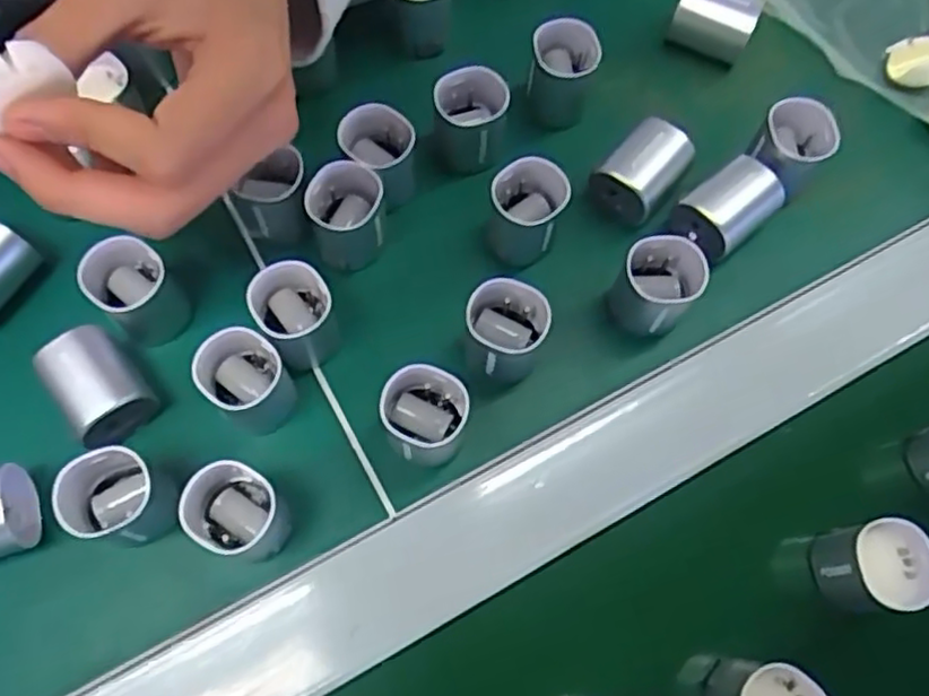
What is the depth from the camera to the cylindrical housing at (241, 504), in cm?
26.6
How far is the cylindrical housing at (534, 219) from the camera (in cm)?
30.8
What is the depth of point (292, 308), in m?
0.278
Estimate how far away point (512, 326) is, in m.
0.279
